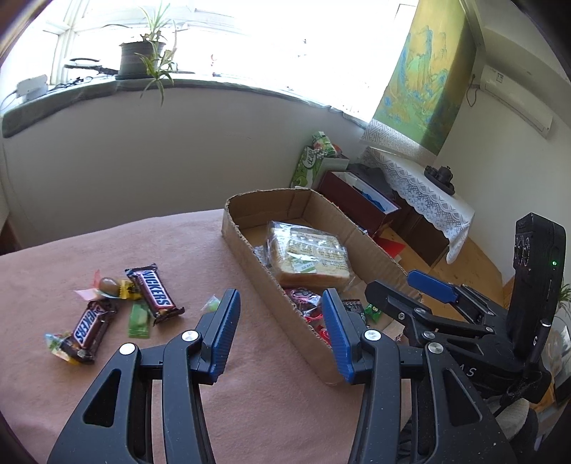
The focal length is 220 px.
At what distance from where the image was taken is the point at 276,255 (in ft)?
0.863

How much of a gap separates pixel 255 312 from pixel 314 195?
220 millimetres

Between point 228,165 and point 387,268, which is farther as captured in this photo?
point 228,165

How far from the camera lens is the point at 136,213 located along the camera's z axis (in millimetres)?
624

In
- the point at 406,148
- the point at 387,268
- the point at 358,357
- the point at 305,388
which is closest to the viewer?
the point at 358,357

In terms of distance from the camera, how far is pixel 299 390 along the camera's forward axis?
180mm

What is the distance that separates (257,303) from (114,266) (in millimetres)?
190

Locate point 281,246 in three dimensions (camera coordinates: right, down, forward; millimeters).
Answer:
(-1, 11, 264)

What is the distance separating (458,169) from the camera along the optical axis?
154.7 centimetres

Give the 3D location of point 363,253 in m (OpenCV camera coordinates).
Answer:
(0.122, 0.025, 0.314)

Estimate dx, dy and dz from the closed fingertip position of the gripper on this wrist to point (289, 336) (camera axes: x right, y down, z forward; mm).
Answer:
(9, 72, 90)

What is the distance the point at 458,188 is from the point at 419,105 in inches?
42.47

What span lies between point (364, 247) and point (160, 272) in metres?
0.282

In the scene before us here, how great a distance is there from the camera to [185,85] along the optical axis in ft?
1.507

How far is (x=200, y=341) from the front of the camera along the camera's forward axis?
0.241 ft

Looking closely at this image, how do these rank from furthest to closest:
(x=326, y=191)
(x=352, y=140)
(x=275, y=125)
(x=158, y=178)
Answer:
1. (x=352, y=140)
2. (x=326, y=191)
3. (x=275, y=125)
4. (x=158, y=178)

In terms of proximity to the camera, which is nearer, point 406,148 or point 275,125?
point 275,125

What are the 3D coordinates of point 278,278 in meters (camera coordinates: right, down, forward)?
(-0.004, 0.049, 0.257)

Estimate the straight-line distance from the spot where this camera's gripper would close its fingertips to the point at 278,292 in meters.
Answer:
0.071

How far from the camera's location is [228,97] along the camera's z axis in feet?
1.834

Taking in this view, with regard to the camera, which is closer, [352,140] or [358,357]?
[358,357]

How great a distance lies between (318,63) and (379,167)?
103.2 cm

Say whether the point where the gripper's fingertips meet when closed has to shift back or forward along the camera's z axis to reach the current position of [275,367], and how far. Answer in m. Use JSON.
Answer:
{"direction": "forward", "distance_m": 0.064}

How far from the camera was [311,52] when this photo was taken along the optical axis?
1.211 m

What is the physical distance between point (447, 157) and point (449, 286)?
222.0cm

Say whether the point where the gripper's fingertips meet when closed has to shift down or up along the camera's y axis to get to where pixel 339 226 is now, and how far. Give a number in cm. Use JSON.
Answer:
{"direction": "up", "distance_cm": 5.1}

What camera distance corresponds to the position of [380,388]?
5.0 centimetres
